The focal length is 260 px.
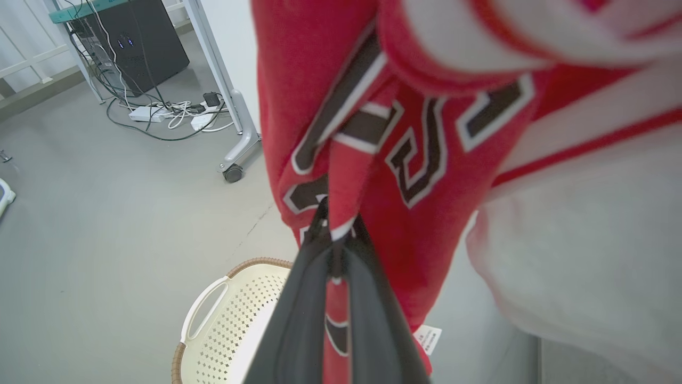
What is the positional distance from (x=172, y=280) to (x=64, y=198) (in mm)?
712

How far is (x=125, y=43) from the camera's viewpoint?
1.44 metres

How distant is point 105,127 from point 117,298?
1.15 m

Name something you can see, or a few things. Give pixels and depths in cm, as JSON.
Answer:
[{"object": "black box", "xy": [133, 37], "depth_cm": 148.4}]

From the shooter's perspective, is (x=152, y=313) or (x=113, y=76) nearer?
(x=152, y=313)

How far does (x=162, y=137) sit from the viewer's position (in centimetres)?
116.5

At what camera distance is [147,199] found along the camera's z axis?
34.39 inches

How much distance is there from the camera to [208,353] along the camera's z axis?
1.405ft

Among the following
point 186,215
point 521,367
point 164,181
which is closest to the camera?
point 521,367

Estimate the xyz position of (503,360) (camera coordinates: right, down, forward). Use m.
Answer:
(0.297, 0.309, 0.452)

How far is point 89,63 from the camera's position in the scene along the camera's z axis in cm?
146.2

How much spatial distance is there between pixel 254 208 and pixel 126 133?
3.185ft

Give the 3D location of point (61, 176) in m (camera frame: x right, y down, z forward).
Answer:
(-1.176, -0.057, 1.040)

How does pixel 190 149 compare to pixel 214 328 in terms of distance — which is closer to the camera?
pixel 214 328

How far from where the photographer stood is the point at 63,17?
1127 millimetres

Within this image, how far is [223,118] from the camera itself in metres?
1.23

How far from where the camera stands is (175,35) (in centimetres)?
179.8

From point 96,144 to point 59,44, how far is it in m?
1.33
